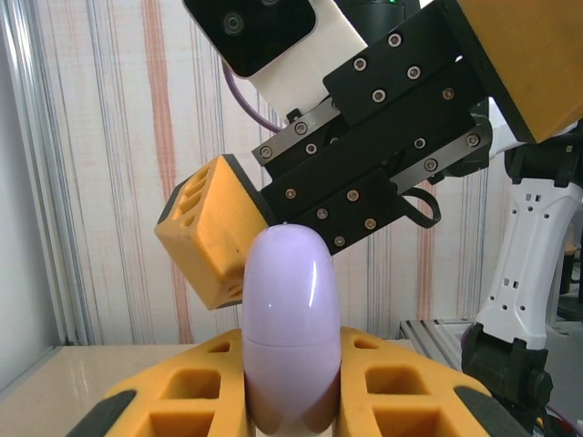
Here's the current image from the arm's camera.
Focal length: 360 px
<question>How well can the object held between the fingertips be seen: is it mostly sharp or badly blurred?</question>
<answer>It is mostly sharp, with its outline and shiny highlight easy to see.</answer>
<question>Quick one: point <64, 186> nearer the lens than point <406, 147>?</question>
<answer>No</answer>
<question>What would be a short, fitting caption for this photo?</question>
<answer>Robot gripper holding a purple capsule-shaped object</answer>
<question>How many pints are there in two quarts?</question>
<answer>Four pints</answer>
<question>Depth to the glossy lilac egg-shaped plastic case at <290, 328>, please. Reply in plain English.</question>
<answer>Looks like 2.6 in.</answer>
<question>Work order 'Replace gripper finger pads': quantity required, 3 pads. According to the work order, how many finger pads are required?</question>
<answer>The work order calls for 3 pads.</answer>
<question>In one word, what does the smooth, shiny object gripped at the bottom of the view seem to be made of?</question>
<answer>Plastic</answer>
